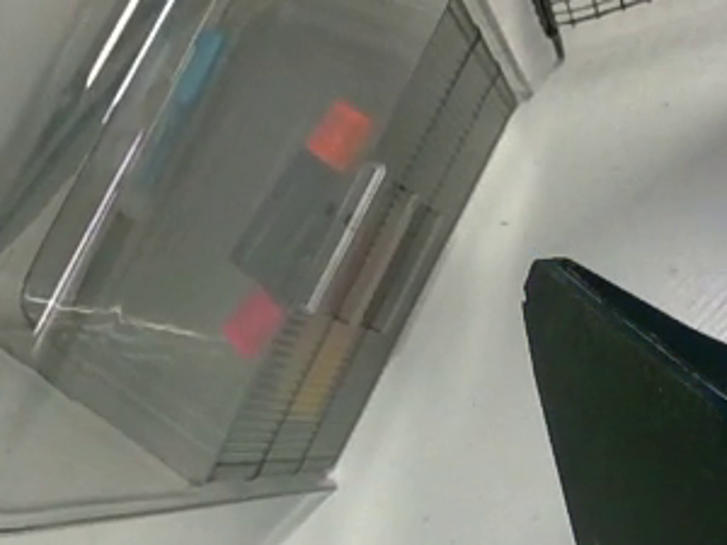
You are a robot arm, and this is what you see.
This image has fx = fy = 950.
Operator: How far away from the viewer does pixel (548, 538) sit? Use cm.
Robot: 50.5 cm or so.
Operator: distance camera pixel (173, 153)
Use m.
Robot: I'd say 0.312 m.
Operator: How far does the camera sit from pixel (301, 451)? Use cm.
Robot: The depth is 48.7 cm.
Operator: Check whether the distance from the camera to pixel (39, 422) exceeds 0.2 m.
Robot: Yes
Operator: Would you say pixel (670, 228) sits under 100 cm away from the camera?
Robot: Yes
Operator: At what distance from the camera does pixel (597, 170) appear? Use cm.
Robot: Looks like 52.6 cm.
